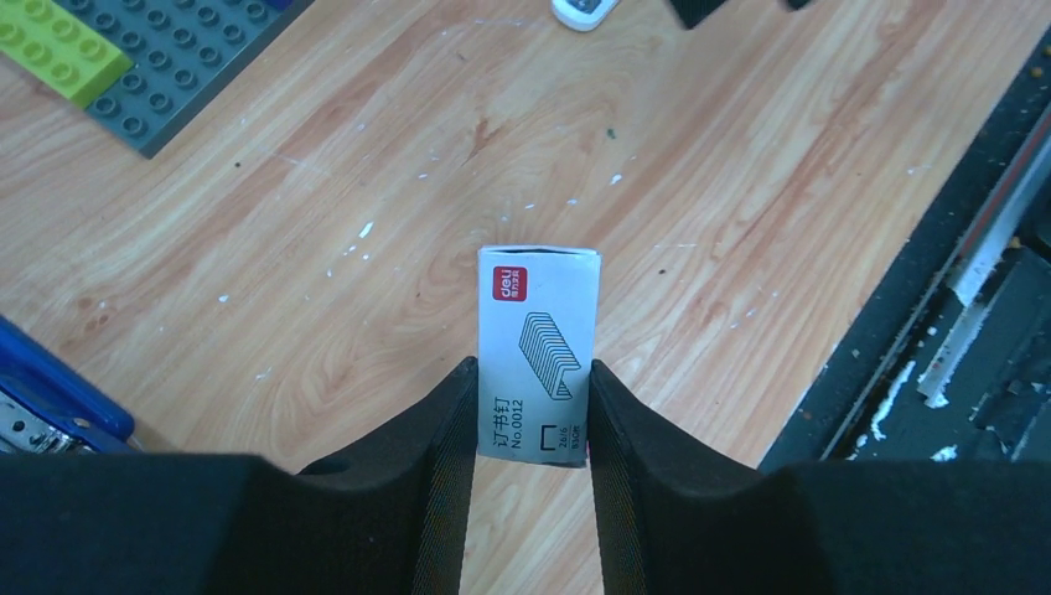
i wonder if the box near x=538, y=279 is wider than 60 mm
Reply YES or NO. NO
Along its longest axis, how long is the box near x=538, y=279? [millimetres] 55
